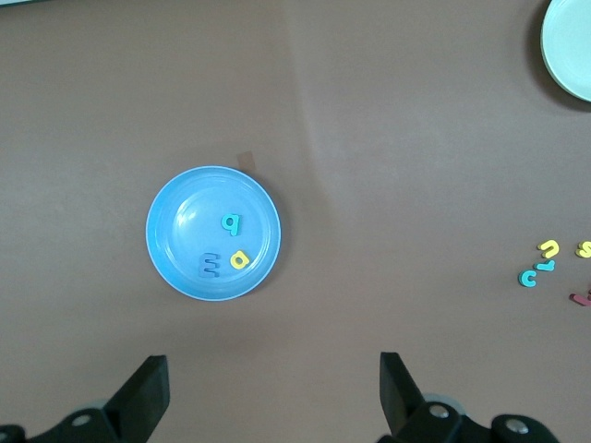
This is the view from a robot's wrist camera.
> Could you tell me the side and height adjustment to line the gripper up with the blue plate @ <212, 225>? Answer in cm. Return JSON. Count right and up as positive.
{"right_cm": -11.9, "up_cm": 2.9}
> How much approach distance remains between the fingertips and the blue plate @ <212, 225>? Answer in cm. Return JSON.
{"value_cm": 38.0}
